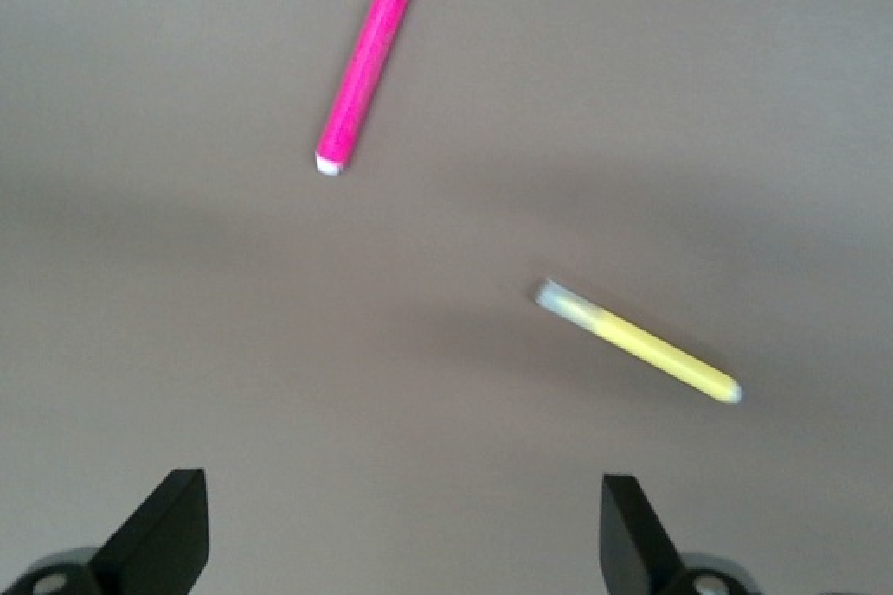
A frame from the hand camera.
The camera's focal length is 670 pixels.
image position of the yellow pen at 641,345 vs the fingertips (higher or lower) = Higher
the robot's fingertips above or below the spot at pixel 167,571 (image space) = Above
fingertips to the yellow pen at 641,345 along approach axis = 222 mm
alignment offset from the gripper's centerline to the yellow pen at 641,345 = Right: 120 mm and down: 23 mm
